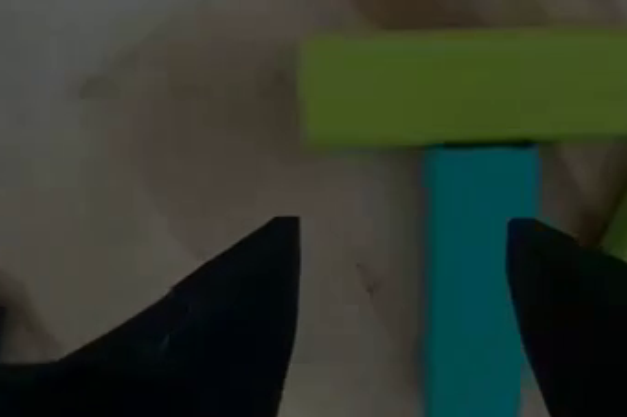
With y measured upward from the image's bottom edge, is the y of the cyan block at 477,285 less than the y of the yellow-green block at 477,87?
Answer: yes
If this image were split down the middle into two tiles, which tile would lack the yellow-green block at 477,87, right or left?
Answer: left
